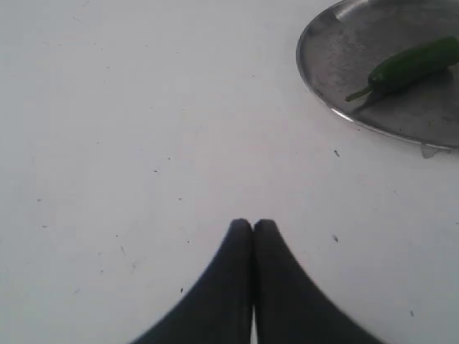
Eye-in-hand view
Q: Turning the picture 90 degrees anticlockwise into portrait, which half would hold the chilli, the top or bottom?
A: Top
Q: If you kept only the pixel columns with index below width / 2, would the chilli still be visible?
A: No
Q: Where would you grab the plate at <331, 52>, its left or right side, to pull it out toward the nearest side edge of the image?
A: Right
